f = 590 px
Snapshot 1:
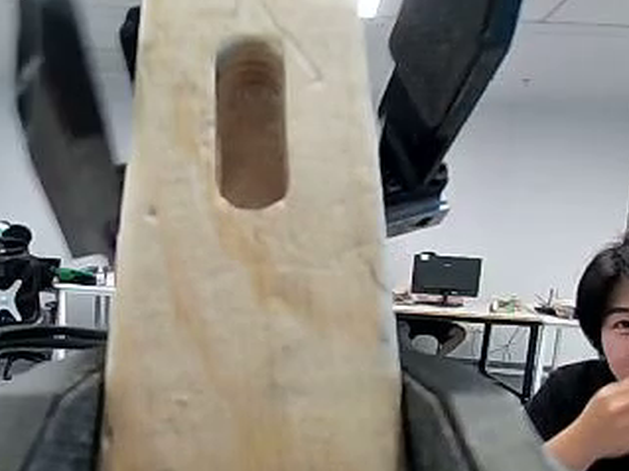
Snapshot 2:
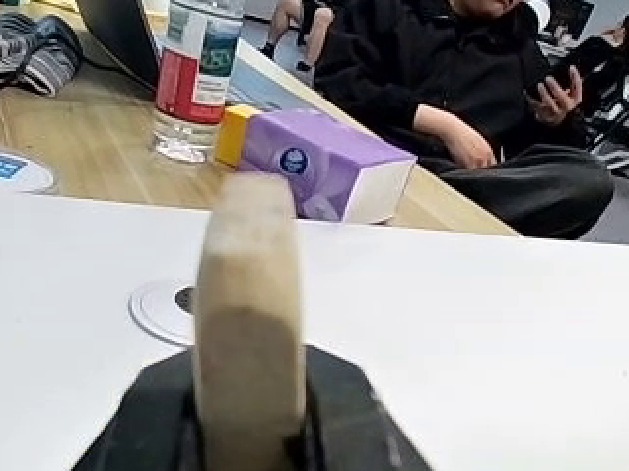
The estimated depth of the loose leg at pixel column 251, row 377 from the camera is 6.5 centimeters.
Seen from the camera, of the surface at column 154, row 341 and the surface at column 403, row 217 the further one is the surface at column 403, row 217.
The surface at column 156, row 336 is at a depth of 28.0 centimeters.
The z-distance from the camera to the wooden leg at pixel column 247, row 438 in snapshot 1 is 7.4 centimeters.
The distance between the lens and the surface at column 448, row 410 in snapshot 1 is 7.0 centimeters.
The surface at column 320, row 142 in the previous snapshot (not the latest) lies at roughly 9.0 centimeters from the camera.
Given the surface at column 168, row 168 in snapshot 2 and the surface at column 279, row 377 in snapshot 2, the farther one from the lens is the surface at column 168, row 168 in snapshot 2.
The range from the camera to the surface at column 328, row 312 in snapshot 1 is 8.1 centimeters.
